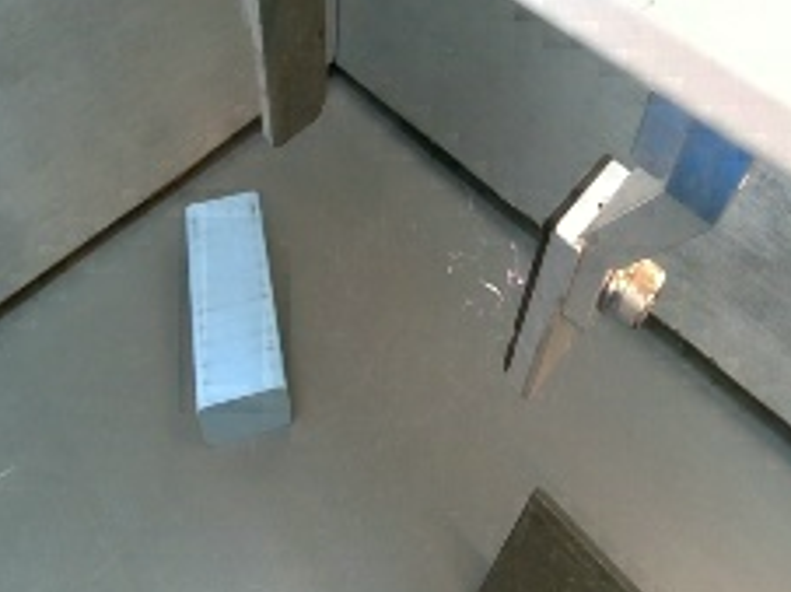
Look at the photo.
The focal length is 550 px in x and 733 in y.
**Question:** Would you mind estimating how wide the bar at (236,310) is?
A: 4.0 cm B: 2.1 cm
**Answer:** A

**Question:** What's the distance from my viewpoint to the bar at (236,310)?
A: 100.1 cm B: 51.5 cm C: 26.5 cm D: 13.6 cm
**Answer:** C

